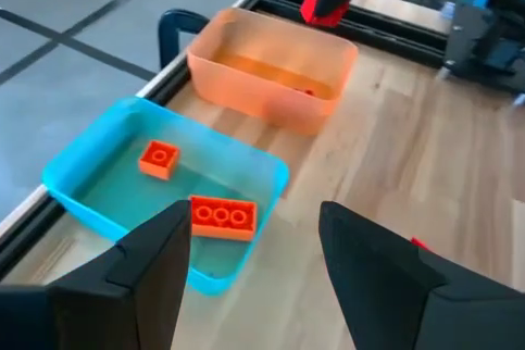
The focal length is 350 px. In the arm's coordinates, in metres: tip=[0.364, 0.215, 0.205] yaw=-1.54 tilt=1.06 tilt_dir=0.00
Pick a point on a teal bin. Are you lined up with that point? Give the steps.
Teal bin: pixel (114, 197)
Going straight down, the gripper lands: below the image
Offset right in the image ≈ -0.118 m
Offset up in the image ≈ 0.147 m
Image right, in the arm's axes = (cos(yaw), sin(yaw)) = (cos(-1.54), sin(-1.54)) = (0.031, -1.000)
Image up, in the arm's axes = (-sin(yaw), cos(yaw)) = (1.000, 0.031)
Move = offset right * image right + offset up * image up = -0.118 * (0.031, -1.000) + 0.147 * (1.000, 0.031) = (0.143, 0.123) m
New position = tip + move = (0.364, 0.215) + (0.143, 0.123) = (0.507, 0.338) m
Length of the move = sqrt(0.143^2 + 0.123^2) = 0.189 m
Lined up (within 0.02 m)? 0.189 >= 0.02, so no
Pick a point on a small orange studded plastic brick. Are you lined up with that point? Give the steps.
Small orange studded plastic brick: pixel (223, 217)
Going straight down, the gripper lands: below the image
Offset right in the image ≈ -0.007 m
Offset up in the image ≈ 0.118 m
Image right, in the arm's axes = (cos(yaw), sin(yaw)) = (cos(-1.54), sin(-1.54)) = (0.031, -1.000)
Image up, in the arm's axes = (-sin(yaw), cos(yaw)) = (1.000, 0.031)
Move = offset right * image right + offset up * image up = -0.007 * (0.031, -1.000) + 0.118 * (1.000, 0.031) = (0.118, 0.011) m
New position = tip + move = (0.364, 0.215) + (0.118, 0.011) = (0.482, 0.226) m
Length of the move = sqrt(0.118^2 + 0.011^2) = 0.119 m
Lined up (within 0.02 m)? 0.119 >= 0.02, so no
